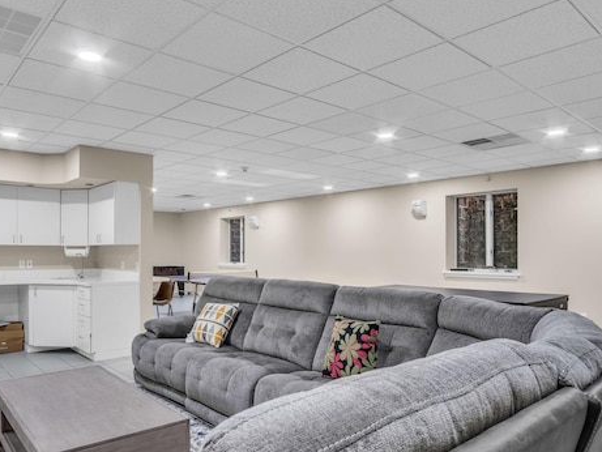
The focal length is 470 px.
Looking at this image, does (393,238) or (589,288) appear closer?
(589,288)

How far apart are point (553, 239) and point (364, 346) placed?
5031 mm

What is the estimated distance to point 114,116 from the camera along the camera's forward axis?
4.22 metres

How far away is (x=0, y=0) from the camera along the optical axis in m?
2.24

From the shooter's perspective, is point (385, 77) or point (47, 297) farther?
point (47, 297)

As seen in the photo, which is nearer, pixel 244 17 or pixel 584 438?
pixel 584 438

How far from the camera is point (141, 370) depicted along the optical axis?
4028mm

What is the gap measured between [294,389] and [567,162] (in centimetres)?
569

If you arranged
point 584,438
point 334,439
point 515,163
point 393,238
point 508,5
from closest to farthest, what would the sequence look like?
point 334,439 → point 584,438 → point 508,5 → point 515,163 → point 393,238

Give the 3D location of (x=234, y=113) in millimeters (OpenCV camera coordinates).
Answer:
(-598, -1007, 4179)

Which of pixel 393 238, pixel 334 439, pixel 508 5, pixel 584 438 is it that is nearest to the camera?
pixel 334 439

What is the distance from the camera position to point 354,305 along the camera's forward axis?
3.27 metres

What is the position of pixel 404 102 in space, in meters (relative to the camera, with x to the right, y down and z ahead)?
(0.85, -1.02, 3.96)

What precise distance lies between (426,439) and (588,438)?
23.6 inches

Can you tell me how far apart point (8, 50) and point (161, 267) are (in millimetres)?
11120

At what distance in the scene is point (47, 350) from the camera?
18.8 feet

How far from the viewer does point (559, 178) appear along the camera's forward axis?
6775 millimetres

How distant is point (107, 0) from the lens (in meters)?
2.27

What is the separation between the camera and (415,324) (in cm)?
293

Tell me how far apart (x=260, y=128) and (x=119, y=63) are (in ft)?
6.09

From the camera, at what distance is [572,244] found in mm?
6637

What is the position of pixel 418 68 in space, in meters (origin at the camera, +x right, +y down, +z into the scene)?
(0.79, -1.07, 3.24)

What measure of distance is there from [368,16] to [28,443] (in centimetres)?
262
